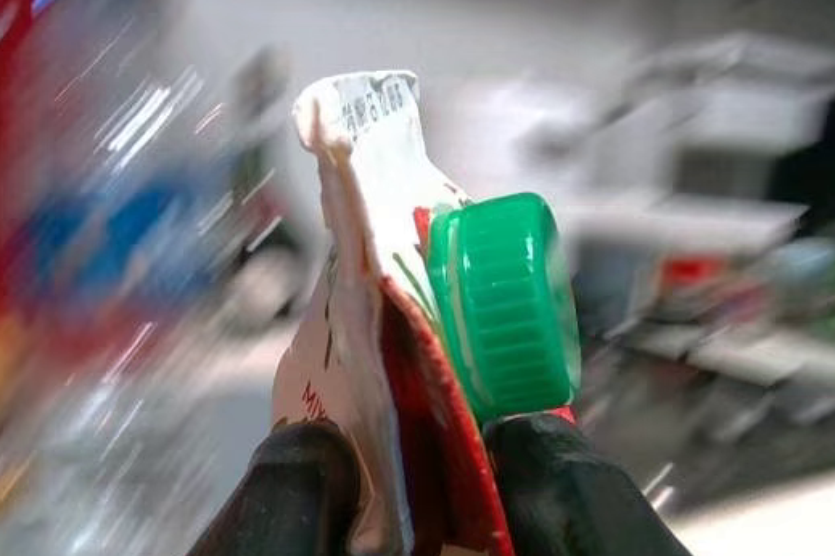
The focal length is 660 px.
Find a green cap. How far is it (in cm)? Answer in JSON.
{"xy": [507, 302], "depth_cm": 7.4}
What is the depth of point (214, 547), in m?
0.065
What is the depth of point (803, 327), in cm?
83.0
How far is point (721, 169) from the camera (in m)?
0.875
